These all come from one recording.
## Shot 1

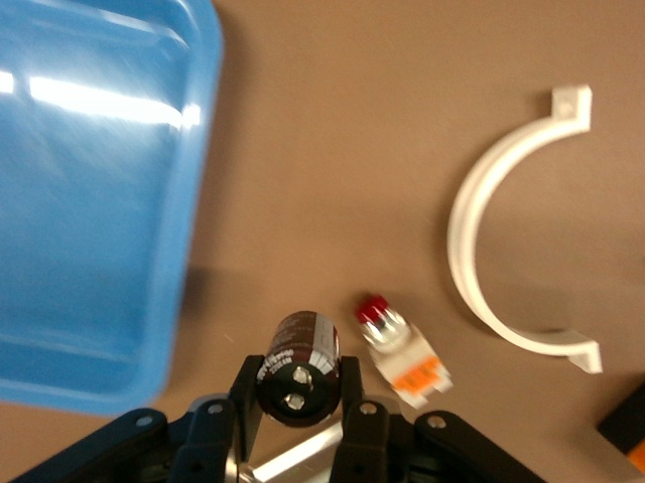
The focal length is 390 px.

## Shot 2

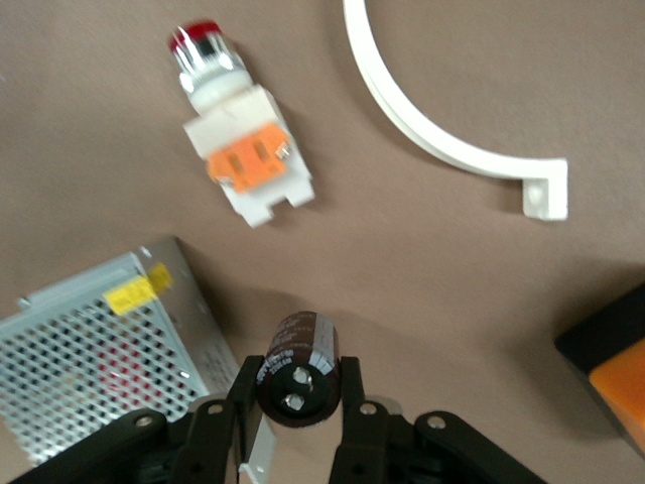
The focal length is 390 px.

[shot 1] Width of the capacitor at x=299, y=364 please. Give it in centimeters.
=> Roughly 2.8 cm.
